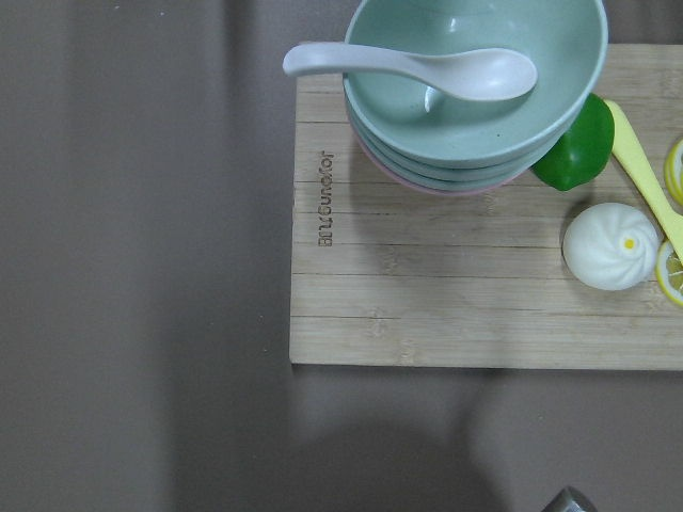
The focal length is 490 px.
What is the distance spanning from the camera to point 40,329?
1.212 ft

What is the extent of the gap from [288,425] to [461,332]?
0.142 meters

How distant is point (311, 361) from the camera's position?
0.352 m

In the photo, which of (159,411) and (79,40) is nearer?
(159,411)

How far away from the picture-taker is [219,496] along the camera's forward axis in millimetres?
356

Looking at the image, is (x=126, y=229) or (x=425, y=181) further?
(x=126, y=229)

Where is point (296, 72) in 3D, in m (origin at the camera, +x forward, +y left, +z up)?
(0.268, 0.025, 0.099)

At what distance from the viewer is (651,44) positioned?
373 mm

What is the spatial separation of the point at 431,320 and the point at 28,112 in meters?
0.349

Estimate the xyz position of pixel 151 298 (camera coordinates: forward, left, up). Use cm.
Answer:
(36.9, 14.3, -3.3)

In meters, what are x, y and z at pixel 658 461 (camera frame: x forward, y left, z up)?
(0.350, -0.226, -0.148)

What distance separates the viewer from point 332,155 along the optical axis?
363mm

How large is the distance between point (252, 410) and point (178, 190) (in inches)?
6.83

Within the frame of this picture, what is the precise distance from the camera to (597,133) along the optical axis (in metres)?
0.312

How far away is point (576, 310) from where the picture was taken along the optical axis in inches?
13.84

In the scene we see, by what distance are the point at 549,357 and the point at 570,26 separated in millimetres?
215

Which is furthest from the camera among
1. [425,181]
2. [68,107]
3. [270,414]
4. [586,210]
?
[68,107]

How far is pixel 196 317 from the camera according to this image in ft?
1.203

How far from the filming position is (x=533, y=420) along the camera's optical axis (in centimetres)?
35.5

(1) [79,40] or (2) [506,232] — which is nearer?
(2) [506,232]

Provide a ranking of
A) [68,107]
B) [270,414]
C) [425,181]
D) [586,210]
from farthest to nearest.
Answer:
[68,107]
[270,414]
[586,210]
[425,181]

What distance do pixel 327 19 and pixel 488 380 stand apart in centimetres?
29.9

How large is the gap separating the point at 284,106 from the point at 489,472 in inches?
12.18
